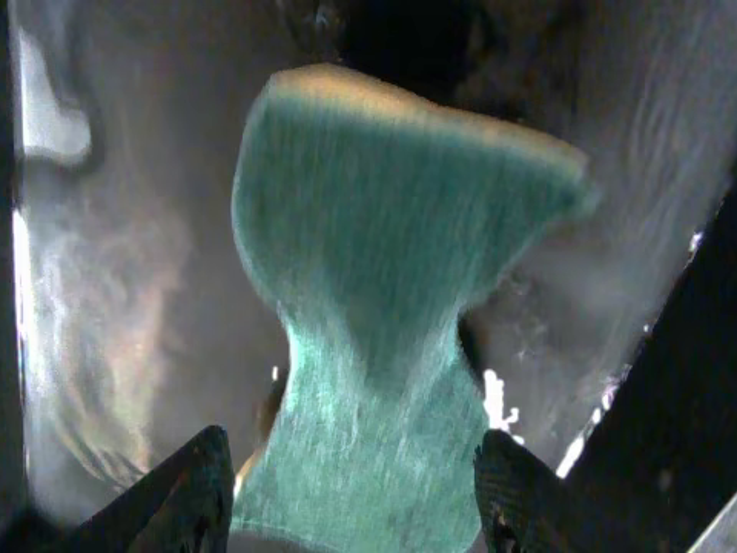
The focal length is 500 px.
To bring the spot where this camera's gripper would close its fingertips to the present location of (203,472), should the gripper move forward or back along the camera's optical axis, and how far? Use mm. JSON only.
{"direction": "back", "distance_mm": 17}

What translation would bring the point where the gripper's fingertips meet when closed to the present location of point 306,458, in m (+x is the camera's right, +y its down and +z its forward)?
(-0.011, 0.009, 0.022)

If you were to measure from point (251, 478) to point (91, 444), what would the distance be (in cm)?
7.5

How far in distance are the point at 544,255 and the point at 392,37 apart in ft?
0.213

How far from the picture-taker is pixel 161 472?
0.071 meters

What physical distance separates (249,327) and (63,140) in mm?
68

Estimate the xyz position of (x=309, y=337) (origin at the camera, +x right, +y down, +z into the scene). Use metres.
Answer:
(-0.012, 0.013, 0.104)

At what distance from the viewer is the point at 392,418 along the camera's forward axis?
0.108 metres

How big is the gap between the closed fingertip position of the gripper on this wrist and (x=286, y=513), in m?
0.043

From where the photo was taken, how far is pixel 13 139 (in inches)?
4.76

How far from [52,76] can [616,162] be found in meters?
0.137

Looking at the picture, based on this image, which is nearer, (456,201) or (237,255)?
(456,201)

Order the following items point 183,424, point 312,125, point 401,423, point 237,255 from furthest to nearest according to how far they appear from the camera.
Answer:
point 183,424, point 237,255, point 401,423, point 312,125

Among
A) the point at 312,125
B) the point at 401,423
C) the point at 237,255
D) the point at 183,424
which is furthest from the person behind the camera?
the point at 183,424

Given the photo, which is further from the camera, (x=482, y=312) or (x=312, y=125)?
(x=482, y=312)

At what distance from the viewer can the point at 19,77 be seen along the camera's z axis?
11.6cm

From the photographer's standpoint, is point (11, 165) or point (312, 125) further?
point (11, 165)

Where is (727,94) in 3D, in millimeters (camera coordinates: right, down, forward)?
(80, -40, 112)

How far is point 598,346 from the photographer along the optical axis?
0.138 meters

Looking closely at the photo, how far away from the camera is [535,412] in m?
0.148

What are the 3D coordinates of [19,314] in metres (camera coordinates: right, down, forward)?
(-0.103, 0.011, 0.142)

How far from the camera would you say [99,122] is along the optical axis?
121 millimetres

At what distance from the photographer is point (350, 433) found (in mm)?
112

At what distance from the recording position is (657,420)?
12.8 centimetres

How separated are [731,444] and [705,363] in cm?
1.9

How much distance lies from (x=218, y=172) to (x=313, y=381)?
0.058 metres

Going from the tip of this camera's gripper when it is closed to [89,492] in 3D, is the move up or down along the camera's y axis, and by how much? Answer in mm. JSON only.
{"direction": "down", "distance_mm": 43}
